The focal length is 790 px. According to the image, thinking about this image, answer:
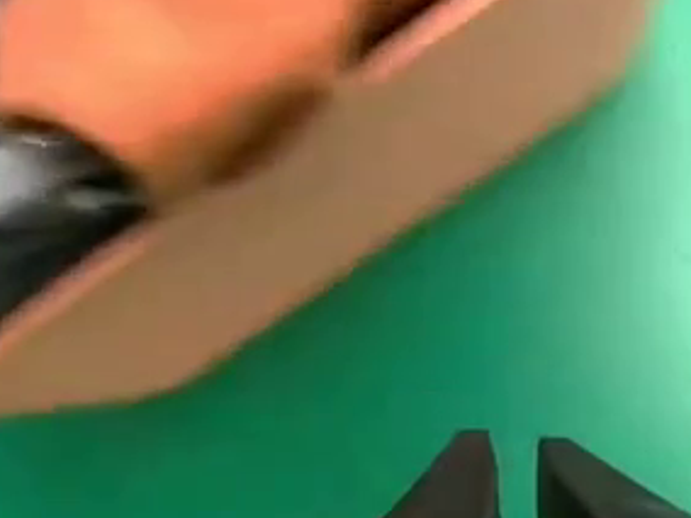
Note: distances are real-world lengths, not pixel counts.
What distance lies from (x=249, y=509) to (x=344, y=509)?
0.03 meters

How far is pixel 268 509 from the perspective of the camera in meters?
0.25

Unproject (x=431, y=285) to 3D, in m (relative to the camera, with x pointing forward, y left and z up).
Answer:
(0.247, -0.028, -0.009)

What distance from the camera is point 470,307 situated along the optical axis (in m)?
0.24

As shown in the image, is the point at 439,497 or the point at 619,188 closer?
the point at 439,497

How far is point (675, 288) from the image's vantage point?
227 mm

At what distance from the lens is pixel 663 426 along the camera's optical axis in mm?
218

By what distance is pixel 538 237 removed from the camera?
0.24 metres

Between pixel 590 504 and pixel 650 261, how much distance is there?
17.1 cm

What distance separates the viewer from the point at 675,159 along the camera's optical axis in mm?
238

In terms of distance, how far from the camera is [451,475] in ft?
0.28

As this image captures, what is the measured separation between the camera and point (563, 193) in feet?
0.80

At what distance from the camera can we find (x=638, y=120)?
24.4 cm

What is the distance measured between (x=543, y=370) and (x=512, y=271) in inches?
1.28

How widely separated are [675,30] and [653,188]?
0.175 feet

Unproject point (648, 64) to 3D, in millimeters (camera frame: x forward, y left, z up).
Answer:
(248, -97, 62)

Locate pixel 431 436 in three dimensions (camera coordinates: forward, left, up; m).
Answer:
(0.238, -0.027, -0.055)

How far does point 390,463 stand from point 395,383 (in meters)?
0.03

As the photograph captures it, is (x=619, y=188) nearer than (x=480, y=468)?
No
